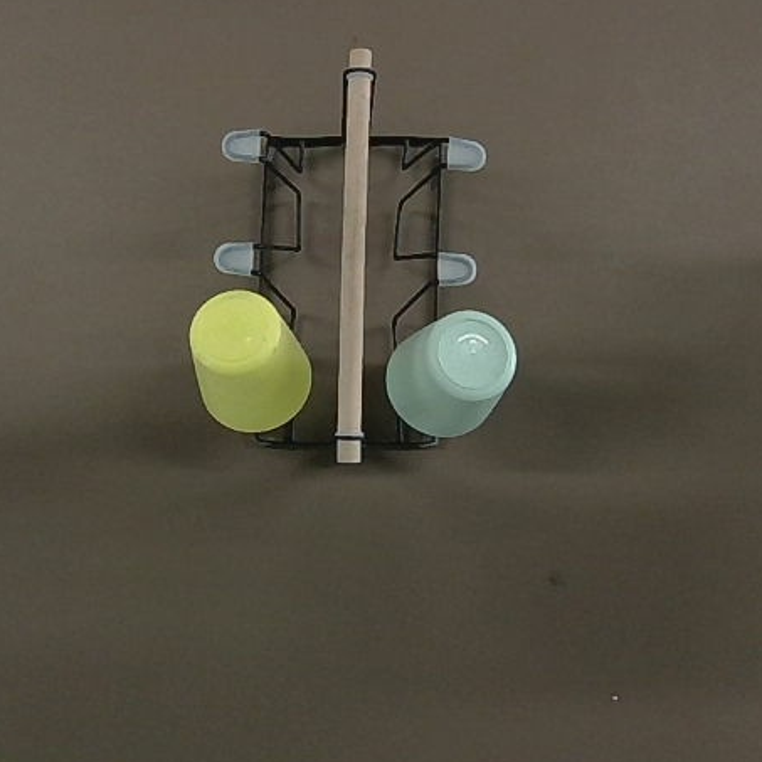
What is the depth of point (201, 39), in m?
0.880
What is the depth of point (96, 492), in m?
0.841
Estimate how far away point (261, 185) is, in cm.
86.9
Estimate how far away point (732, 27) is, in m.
0.879
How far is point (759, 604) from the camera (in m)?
0.833
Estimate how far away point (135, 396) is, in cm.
85.0
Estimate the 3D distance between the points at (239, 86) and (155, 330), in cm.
19.6
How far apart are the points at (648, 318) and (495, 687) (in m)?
0.289
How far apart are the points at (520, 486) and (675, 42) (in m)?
0.357
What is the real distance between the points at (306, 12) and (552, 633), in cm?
49.7
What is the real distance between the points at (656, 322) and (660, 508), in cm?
13.7
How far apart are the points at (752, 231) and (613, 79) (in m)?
0.155
